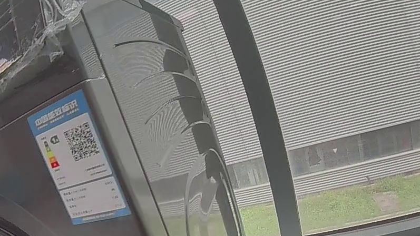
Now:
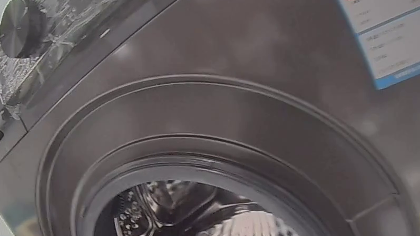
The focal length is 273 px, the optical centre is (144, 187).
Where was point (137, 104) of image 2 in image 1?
out of view
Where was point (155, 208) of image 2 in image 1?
hidden
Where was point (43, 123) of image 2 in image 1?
out of view
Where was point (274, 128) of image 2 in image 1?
[32, 228]
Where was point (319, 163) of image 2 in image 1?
out of view
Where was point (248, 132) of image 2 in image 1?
[22, 226]
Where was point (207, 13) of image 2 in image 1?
out of view
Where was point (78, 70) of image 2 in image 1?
out of view
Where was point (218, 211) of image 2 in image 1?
out of view
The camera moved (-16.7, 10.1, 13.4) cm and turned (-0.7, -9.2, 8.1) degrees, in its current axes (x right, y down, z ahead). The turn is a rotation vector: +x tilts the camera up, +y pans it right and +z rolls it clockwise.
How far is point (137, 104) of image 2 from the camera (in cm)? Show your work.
Same point in image 1: out of view, so can't triangulate
Depth ≈ 22.8 cm
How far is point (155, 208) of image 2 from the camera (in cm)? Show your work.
Same point in image 1: hidden, so can't triangulate
Depth ≈ 67.8 cm
